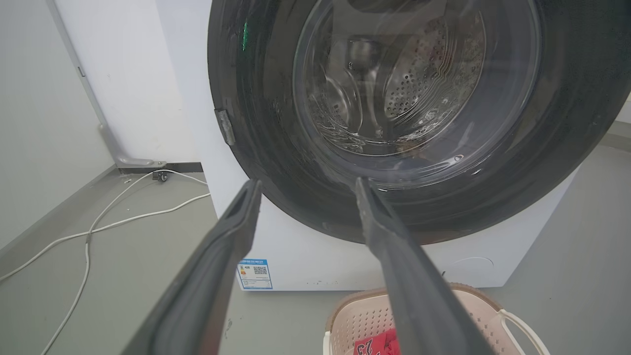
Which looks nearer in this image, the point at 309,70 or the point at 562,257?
the point at 309,70

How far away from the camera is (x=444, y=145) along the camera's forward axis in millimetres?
404

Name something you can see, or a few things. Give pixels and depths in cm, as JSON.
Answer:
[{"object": "door", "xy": [256, 98], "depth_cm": 30.3}]

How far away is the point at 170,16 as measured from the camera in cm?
27.4

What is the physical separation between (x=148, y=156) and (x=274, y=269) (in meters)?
0.891

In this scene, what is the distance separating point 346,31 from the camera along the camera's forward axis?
1.042 ft

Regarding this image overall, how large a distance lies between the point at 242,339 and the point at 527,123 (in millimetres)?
640

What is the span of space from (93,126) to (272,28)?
1.069 metres

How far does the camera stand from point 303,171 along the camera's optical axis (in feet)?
1.183

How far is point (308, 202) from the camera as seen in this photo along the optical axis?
37.7 cm

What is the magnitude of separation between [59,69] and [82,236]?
585 mm

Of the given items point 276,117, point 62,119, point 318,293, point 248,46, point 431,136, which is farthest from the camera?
point 62,119

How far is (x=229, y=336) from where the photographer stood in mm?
506

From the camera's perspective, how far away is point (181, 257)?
70.2cm

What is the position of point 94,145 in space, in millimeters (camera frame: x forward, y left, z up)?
(943, 880, 108)

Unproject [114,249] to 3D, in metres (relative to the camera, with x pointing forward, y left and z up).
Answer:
(0.742, 0.627, -0.242)

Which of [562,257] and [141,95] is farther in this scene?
[141,95]

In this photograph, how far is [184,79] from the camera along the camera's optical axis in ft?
1.014
